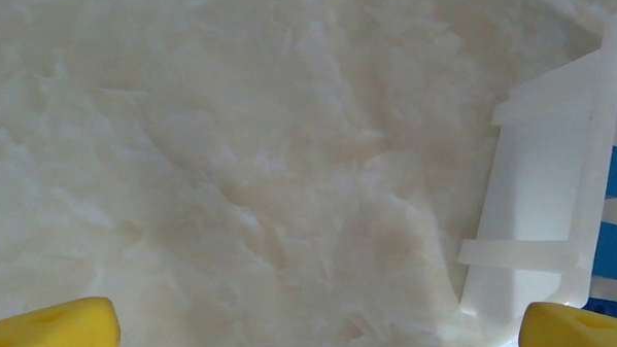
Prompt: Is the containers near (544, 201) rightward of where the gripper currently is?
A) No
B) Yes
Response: B

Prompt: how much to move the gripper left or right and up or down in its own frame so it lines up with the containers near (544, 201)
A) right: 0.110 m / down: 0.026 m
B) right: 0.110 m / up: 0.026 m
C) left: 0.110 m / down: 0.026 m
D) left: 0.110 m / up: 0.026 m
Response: A

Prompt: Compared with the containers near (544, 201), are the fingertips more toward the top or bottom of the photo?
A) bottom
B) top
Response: A

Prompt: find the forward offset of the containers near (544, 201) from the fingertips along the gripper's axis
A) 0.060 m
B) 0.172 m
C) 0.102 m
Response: C

